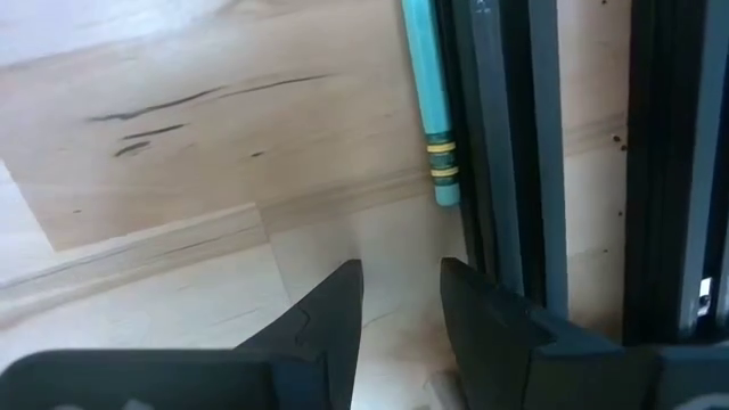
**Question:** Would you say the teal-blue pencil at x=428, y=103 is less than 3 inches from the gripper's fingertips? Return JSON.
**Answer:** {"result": true}

